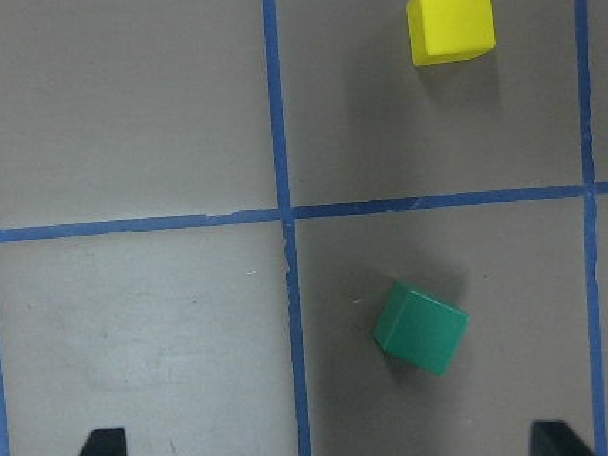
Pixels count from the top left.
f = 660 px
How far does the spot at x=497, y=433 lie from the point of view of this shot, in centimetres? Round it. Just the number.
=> 55
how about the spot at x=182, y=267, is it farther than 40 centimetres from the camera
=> Yes.
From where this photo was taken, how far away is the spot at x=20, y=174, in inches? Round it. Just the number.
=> 20
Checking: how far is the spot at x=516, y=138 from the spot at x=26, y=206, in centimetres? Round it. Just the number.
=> 39
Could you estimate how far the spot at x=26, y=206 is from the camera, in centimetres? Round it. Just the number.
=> 51
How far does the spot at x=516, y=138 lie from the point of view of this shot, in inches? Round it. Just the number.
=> 21
